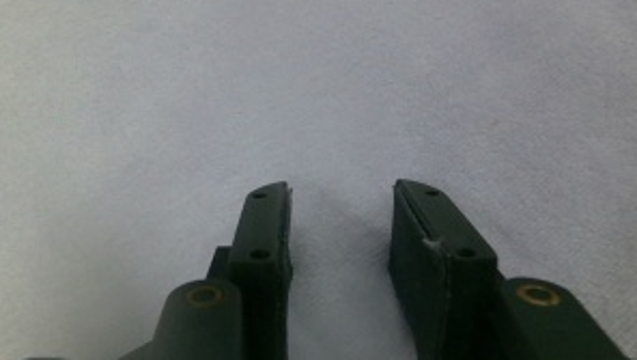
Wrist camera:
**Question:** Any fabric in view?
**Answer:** Yes.

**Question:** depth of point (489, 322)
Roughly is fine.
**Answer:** 7 cm or so.

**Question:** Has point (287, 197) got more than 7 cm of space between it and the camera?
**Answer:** Yes.

